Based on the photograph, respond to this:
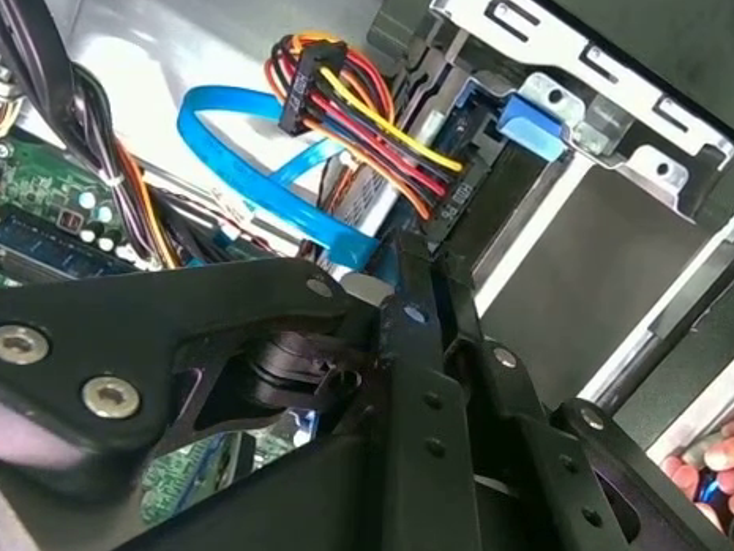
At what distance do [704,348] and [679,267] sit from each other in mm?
24

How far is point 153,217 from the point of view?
258mm

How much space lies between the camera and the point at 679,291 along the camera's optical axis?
170 mm

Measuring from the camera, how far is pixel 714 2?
0.437 ft

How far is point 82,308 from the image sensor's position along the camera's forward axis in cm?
7.9

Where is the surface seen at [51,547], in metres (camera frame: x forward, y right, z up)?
(0.061, -0.032, -0.027)

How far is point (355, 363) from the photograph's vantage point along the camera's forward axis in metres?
0.113

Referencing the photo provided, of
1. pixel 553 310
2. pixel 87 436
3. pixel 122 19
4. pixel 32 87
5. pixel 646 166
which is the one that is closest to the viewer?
pixel 87 436

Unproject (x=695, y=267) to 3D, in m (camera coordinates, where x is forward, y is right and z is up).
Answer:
(0.166, 0.088, 0.002)

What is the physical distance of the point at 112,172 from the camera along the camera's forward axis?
0.800ft

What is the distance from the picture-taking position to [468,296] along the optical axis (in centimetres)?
14.2

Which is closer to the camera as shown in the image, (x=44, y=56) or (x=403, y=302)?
(x=403, y=302)

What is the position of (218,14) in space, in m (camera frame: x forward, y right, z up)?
(0.294, -0.068, 0.119)

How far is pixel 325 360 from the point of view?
0.111m

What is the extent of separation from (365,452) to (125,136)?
27.6cm

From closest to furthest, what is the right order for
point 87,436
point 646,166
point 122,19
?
point 87,436
point 646,166
point 122,19

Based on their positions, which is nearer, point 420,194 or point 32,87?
point 420,194

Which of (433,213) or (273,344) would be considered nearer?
(273,344)

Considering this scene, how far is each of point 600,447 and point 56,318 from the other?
0.293 feet

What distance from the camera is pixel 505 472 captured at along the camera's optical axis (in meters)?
0.096

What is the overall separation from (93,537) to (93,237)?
0.268 metres

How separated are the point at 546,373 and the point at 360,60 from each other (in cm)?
13.3

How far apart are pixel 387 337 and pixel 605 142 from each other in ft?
0.302
